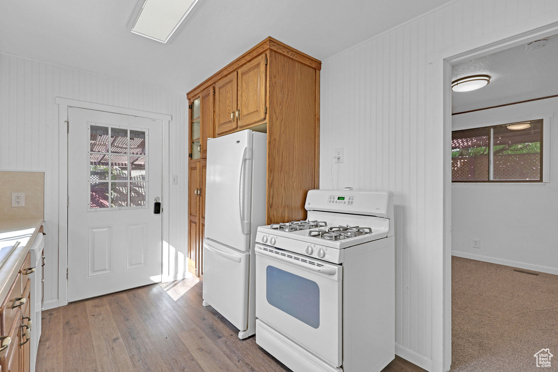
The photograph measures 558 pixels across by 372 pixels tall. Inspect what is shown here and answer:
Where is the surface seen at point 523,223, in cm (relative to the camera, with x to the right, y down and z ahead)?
(337, 51, 387)

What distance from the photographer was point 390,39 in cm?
205

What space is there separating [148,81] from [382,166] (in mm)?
2620

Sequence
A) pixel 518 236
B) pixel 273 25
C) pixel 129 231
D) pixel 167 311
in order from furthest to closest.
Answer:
pixel 518 236, pixel 129 231, pixel 167 311, pixel 273 25

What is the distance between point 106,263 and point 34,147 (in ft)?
4.25

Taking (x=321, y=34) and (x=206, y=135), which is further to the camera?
(x=206, y=135)

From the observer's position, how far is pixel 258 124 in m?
2.33

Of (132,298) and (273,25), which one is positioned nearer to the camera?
(273,25)

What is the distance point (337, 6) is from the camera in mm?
1790

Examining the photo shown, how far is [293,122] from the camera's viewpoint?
94.0 inches

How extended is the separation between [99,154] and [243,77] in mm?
1724

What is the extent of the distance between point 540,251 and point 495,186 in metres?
1.00

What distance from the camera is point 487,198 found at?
166 inches

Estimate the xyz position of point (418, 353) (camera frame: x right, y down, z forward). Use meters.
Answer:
(0.93, 1.12, 1.87)

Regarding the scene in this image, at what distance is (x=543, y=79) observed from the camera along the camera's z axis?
3086 mm

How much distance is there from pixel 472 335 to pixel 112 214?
11.4 feet

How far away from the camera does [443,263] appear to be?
179 cm

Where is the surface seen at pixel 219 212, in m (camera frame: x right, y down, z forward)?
(-0.52, 0.23, 2.44)

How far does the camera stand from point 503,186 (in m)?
4.06

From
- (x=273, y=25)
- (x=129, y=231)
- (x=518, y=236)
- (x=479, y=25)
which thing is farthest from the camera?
(x=518, y=236)

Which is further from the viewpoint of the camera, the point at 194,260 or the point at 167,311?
the point at 194,260

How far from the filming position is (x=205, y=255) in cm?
263

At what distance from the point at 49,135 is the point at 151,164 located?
0.94 meters
